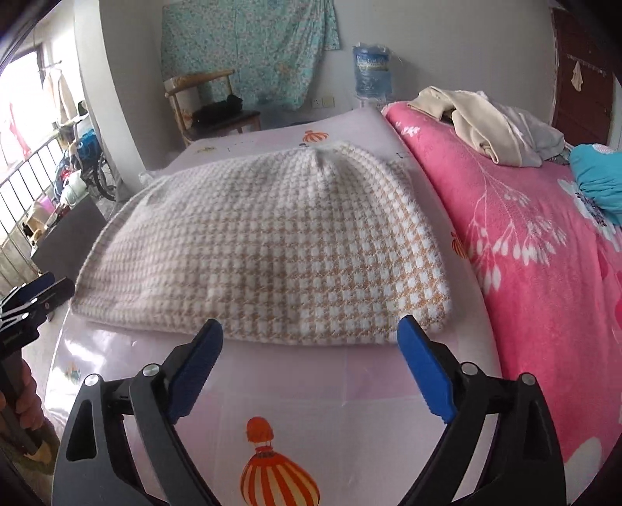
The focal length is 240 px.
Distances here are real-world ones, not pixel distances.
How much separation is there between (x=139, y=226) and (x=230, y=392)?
23.6 centimetres

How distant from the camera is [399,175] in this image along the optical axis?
0.253 metres

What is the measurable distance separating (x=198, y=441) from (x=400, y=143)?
1.694ft

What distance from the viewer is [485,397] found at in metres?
0.049

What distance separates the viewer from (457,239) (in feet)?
0.752

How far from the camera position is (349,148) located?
0.332 m

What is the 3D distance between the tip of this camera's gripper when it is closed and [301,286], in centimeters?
7.3

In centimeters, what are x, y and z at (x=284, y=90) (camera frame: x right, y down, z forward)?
(-16.5, -119.7, 141.2)

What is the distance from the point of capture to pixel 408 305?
172mm

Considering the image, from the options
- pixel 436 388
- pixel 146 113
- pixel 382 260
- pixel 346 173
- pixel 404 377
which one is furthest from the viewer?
pixel 146 113

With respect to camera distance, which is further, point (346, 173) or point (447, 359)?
point (346, 173)

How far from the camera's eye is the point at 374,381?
0.163 metres

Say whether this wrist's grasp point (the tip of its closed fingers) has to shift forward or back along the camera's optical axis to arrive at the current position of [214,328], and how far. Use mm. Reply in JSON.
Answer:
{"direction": "back", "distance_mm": 31}

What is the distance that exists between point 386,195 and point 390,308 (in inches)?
4.84

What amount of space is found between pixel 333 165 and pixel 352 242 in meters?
0.121

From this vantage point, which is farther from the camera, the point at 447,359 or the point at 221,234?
the point at 221,234

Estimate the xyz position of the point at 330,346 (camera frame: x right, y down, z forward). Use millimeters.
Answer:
(18, 73, 187)

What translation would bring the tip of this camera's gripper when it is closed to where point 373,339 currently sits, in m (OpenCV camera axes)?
(0.050, 0.027, 0.044)

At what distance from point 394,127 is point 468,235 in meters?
0.376

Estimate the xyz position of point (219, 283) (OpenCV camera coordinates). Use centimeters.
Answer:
(-7.7, 2.2, 19.8)

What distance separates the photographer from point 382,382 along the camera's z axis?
0.162m

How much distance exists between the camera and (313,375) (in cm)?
17.3

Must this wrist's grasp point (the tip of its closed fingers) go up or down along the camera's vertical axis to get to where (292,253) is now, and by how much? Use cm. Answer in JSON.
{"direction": "up", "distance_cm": 4.0}

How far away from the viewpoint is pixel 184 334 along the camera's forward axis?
208 millimetres

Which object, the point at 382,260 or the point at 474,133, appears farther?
the point at 474,133

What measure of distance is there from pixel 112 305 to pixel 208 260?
159 millimetres

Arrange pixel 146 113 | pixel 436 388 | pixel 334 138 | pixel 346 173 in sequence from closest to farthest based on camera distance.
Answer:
1. pixel 436 388
2. pixel 346 173
3. pixel 334 138
4. pixel 146 113
